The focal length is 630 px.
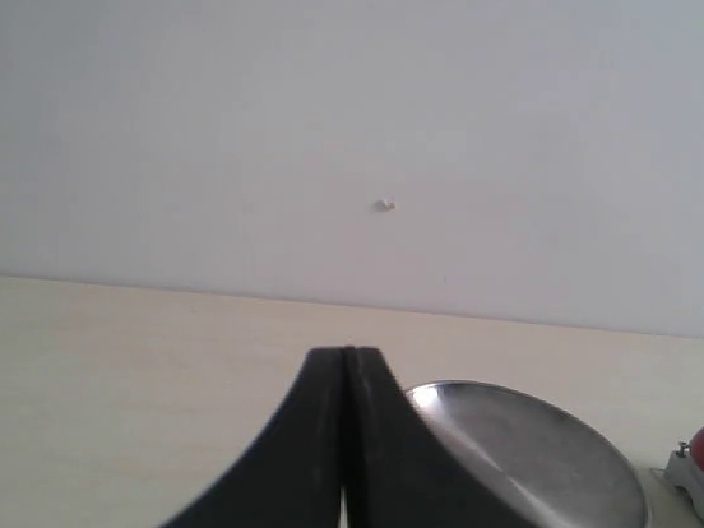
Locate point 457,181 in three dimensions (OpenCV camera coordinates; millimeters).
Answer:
(115, -90, 680)

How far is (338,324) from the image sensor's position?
0.68 meters

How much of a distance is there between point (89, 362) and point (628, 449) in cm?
46.5

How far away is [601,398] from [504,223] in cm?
20.6

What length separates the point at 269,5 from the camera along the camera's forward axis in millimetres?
583

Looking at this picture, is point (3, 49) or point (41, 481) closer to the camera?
point (41, 481)

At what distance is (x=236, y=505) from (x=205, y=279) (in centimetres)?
64.4

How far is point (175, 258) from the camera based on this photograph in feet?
2.23

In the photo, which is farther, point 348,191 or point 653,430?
point 348,191

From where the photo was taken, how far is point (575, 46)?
0.63 metres

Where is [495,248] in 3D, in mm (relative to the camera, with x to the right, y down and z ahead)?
(164, -19, 721)

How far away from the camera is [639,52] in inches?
25.36

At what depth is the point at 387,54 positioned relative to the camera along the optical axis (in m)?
0.61

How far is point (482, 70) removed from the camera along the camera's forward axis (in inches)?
24.91

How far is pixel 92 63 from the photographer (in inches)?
23.11

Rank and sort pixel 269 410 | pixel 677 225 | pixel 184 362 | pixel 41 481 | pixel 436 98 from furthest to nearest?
pixel 677 225
pixel 436 98
pixel 184 362
pixel 269 410
pixel 41 481

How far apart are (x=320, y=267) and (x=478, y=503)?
636 mm

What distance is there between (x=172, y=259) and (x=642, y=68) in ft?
1.75

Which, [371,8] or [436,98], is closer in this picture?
[371,8]

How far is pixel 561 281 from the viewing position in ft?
2.46

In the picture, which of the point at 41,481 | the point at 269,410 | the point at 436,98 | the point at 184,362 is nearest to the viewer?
the point at 41,481

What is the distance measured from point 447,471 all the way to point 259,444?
2.4 cm

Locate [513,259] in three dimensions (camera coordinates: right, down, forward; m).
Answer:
(0.186, -0.006, 0.730)
